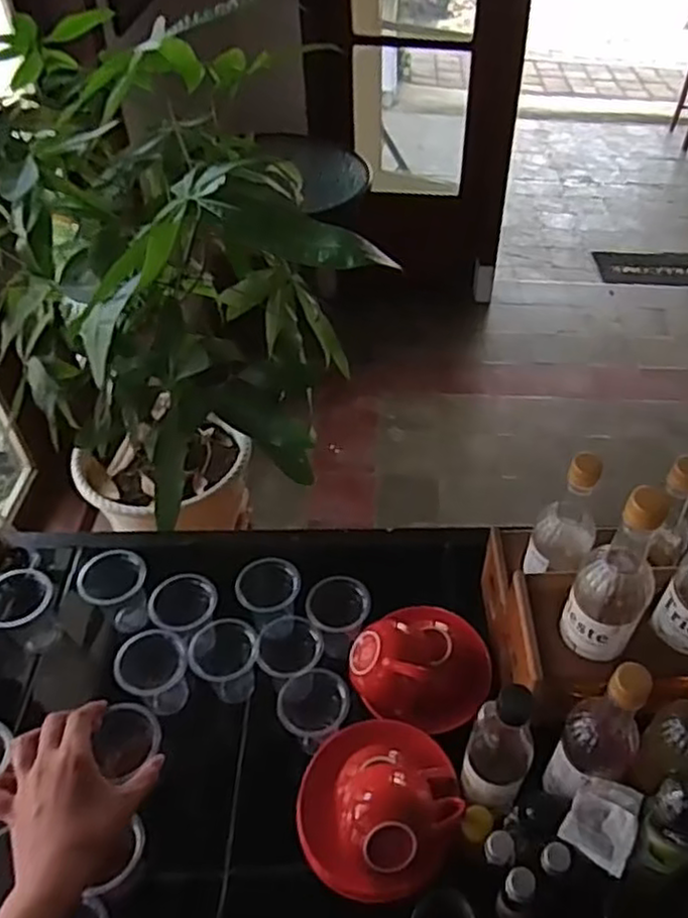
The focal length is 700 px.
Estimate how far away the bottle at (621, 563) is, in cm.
60.9
